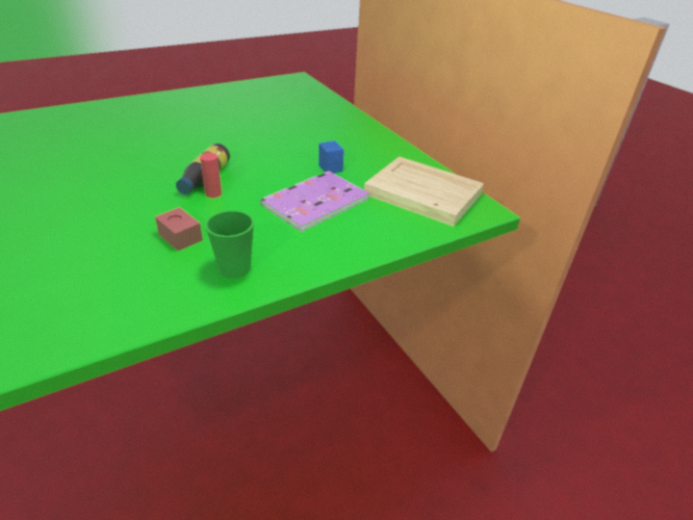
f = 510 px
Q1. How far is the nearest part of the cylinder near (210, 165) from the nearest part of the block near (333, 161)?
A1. roughly 215 mm

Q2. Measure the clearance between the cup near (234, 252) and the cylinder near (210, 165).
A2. roughly 184 mm

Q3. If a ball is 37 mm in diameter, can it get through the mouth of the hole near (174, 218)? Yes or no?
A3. no

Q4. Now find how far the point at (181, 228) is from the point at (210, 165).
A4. roughly 159 mm

